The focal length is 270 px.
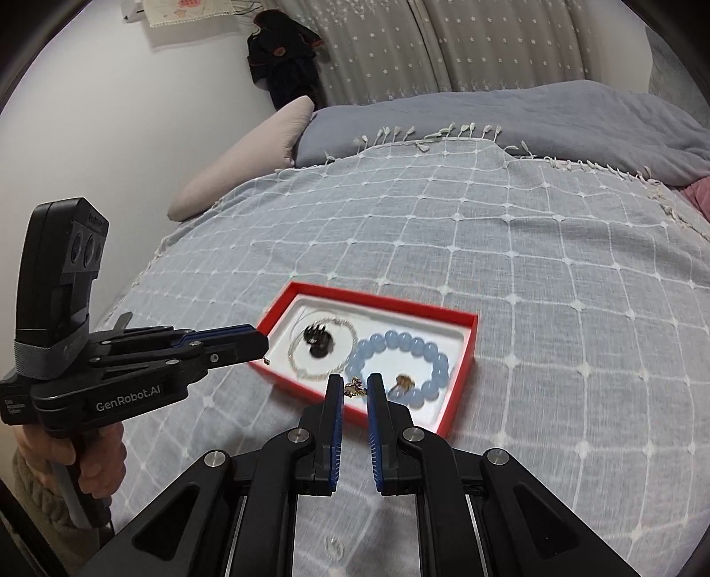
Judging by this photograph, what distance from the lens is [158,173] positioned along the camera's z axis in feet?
3.71

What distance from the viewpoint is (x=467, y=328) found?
188 mm

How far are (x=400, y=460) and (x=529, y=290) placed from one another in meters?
0.24

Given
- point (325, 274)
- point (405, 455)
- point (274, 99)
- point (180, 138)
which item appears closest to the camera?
point (405, 455)

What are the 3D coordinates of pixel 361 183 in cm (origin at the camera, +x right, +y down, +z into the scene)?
(1.2, -26.8, 52.5)

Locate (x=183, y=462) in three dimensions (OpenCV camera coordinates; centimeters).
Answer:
(-19.2, 16.7, 22.7)

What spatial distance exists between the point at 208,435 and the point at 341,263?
0.27m

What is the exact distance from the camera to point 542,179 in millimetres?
340

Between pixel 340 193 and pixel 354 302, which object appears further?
pixel 340 193

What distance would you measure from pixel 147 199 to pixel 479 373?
5.616 ft

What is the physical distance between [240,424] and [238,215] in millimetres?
572

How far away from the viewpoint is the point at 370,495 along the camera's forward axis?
17.0 centimetres

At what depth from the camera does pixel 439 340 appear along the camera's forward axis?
0.19 meters

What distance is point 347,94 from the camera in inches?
67.30

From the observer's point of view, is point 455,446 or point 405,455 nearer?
point 405,455

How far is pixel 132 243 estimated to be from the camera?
1.09 meters

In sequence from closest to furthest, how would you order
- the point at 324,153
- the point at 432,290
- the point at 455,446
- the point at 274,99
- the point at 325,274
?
the point at 455,446, the point at 432,290, the point at 325,274, the point at 324,153, the point at 274,99

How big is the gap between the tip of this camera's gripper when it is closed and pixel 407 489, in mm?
66

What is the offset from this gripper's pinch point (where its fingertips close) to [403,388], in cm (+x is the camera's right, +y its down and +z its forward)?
(3.1, 1.4, 4.8)

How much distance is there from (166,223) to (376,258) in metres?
1.52

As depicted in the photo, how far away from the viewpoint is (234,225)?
607 millimetres

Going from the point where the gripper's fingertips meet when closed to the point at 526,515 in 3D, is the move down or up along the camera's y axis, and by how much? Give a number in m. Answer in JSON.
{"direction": "down", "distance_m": 0.017}

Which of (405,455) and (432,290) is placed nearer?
(405,455)

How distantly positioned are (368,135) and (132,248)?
1342 mm

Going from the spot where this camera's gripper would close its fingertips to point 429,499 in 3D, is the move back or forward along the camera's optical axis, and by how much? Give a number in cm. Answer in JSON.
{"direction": "back", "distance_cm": 7.5}

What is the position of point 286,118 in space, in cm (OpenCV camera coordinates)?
(-24.8, -69.0, 77.2)

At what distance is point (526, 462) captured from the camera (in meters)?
0.15
